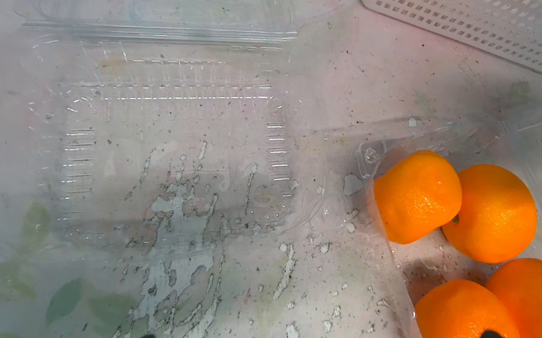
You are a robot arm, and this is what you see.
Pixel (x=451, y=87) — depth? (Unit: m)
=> 0.340
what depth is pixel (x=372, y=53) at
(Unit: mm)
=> 339
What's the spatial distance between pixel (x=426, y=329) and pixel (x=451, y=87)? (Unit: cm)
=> 25.0
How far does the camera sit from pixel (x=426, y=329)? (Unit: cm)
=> 21.7
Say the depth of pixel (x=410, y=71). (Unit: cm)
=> 33.9
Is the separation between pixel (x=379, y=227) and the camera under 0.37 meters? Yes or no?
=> Yes.
